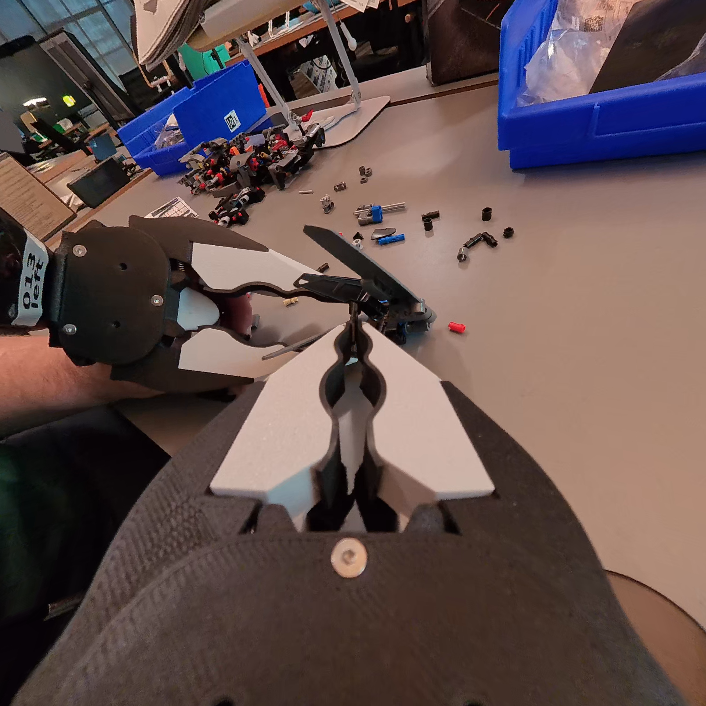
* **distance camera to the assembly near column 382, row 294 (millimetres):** 157
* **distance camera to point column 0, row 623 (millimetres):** 171
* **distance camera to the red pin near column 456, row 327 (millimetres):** 191
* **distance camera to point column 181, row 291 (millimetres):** 172
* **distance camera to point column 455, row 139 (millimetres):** 354
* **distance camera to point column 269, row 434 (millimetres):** 76
